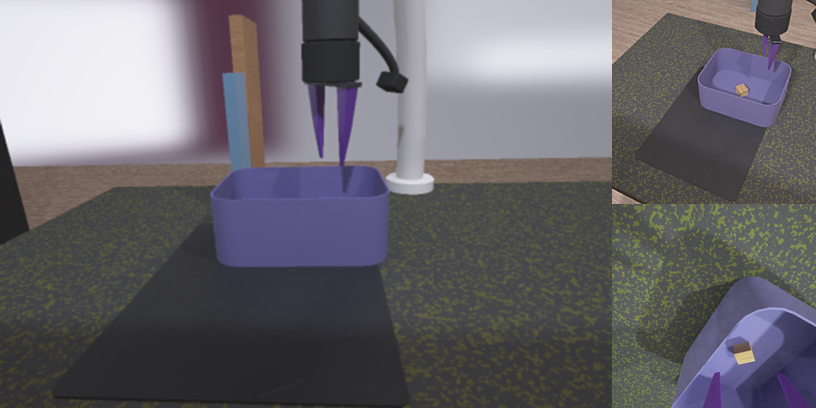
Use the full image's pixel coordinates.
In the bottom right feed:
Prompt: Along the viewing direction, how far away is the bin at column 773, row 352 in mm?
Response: 248 millimetres

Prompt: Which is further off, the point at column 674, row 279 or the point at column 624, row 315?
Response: the point at column 624, row 315

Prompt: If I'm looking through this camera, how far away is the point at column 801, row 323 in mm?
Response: 219 millimetres

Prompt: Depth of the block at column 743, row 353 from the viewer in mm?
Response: 225 millimetres

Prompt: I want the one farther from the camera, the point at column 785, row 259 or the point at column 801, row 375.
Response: the point at column 801, row 375

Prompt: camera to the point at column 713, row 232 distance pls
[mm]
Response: 168 millimetres

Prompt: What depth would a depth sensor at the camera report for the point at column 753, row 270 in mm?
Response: 188 millimetres

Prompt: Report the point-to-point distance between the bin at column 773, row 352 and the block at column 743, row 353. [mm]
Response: 60 millimetres

